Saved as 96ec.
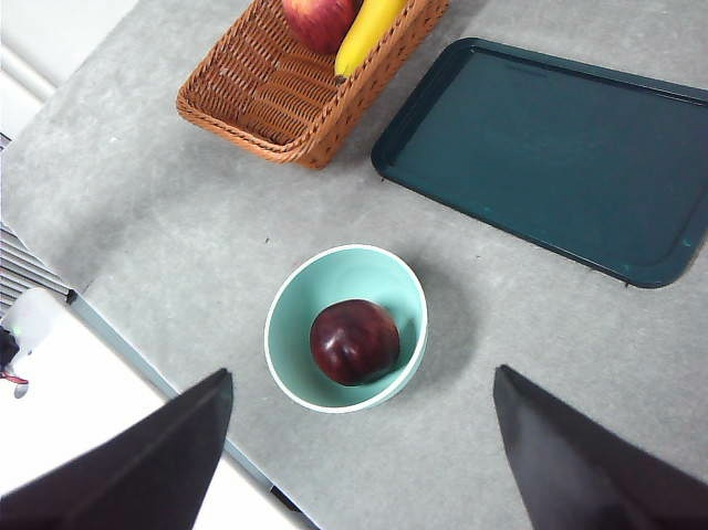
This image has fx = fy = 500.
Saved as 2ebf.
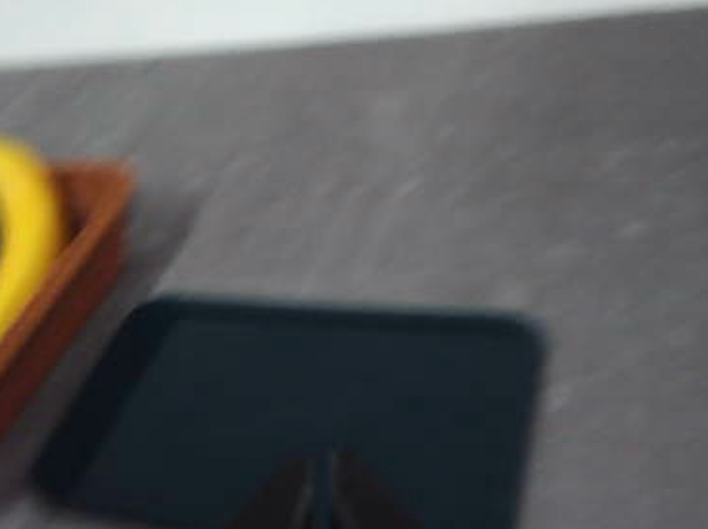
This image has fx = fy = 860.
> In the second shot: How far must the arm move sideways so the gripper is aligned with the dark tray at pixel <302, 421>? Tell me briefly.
8 millimeters left, roughly.
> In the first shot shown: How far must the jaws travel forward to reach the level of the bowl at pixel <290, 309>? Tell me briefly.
Looks like 242 millimeters.
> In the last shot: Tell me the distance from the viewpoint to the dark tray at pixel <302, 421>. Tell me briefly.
Around 471 millimeters.
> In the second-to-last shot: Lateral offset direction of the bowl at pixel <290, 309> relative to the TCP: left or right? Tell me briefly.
Left, that's it.
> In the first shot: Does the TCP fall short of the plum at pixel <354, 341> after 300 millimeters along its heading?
No
